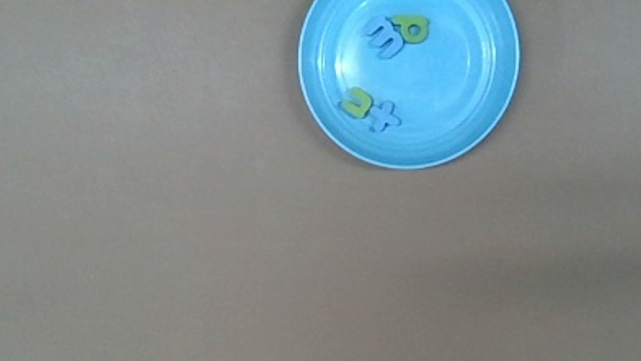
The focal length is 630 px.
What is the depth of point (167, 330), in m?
0.646
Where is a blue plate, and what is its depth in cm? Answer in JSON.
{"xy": [467, 51], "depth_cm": 58.2}
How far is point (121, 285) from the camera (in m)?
0.641
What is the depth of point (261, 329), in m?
0.640
